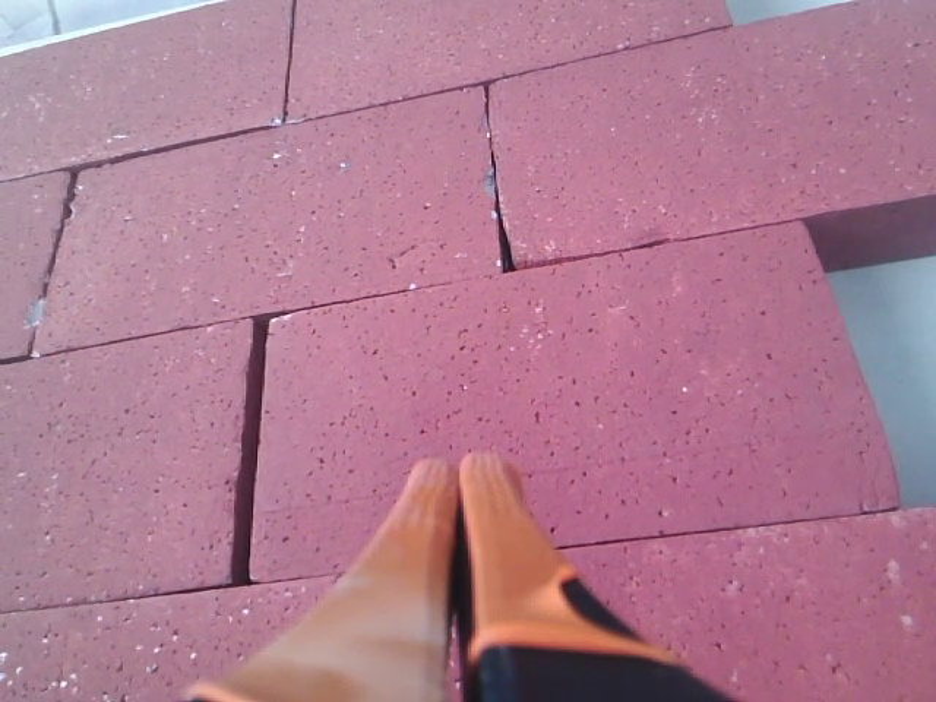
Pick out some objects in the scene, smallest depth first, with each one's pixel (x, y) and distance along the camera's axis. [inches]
red brick: [844, 610]; 9.1 in
red brick: [714, 382]; 10.9 in
red brick: [152, 648]; 11.0 in
red brick: [122, 462]; 12.8 in
red brick: [831, 108]; 12.8 in
red brick: [389, 199]; 14.4 in
red brick: [351, 54]; 16.8 in
red brick: [31, 209]; 16.8 in
red brick: [214, 69]; 17.8 in

